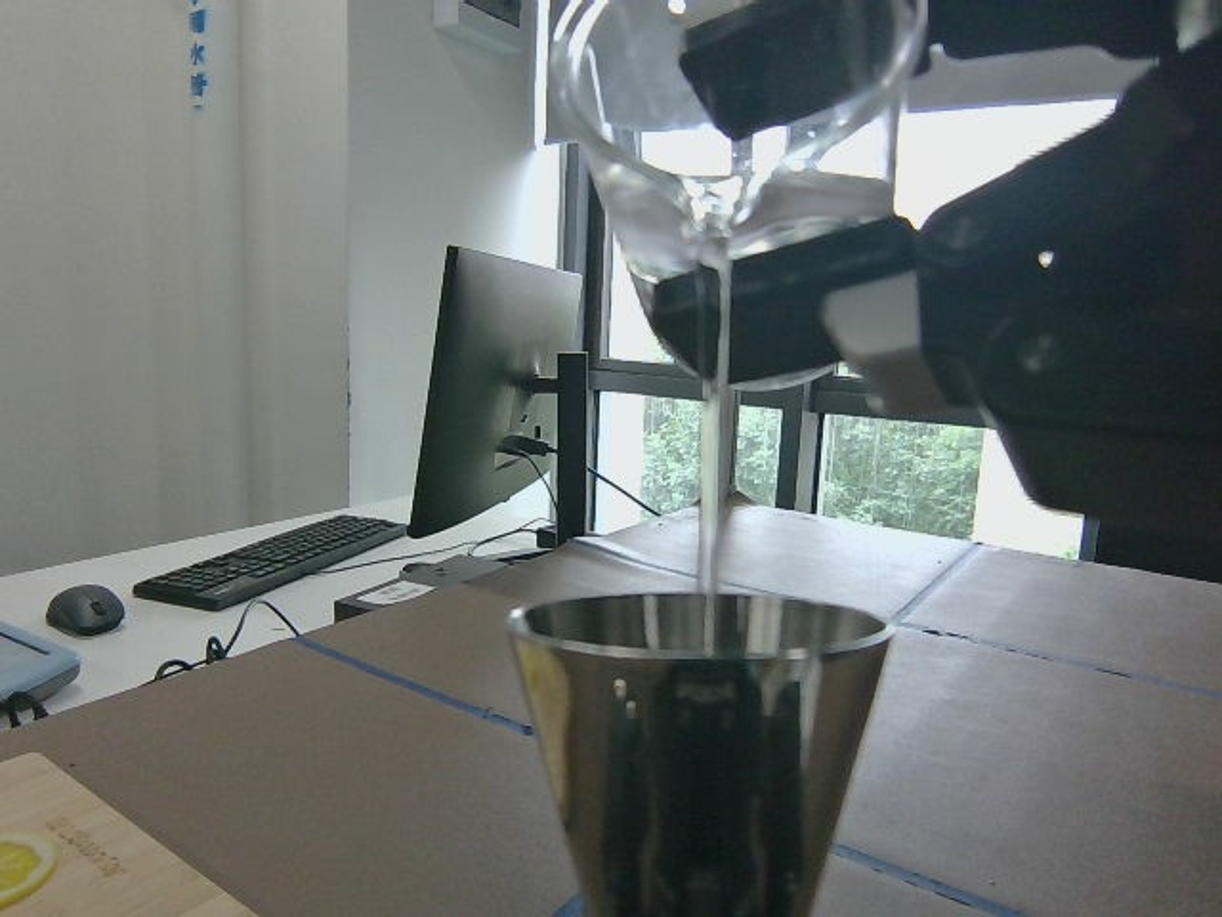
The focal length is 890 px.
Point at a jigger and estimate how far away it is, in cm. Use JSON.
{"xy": [722, 772], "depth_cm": 20.0}
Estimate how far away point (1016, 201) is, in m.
0.14
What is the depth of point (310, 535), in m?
1.40
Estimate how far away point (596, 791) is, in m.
0.21
